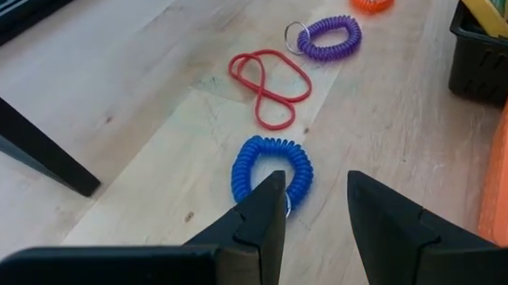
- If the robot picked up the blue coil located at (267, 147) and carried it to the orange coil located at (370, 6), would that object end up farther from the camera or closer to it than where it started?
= farther
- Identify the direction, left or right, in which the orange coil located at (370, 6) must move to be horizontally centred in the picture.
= left
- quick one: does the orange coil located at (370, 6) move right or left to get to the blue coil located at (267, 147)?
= left
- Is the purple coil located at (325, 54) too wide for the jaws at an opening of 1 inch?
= Yes
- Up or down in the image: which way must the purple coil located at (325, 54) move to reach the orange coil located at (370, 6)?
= up
